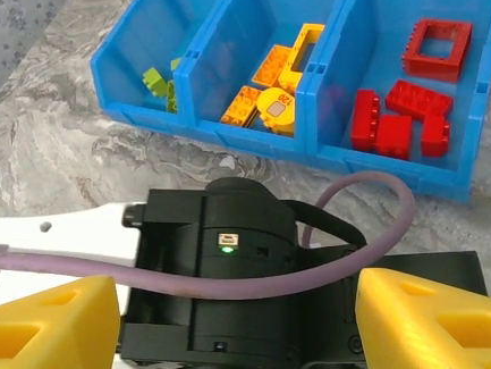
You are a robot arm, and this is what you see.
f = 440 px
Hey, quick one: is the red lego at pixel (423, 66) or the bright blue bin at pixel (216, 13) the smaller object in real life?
the red lego

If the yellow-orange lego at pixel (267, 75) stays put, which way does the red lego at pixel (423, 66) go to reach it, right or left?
left

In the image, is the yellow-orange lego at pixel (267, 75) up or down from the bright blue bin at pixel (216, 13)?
down

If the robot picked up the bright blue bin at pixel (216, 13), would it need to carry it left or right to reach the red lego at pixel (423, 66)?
right

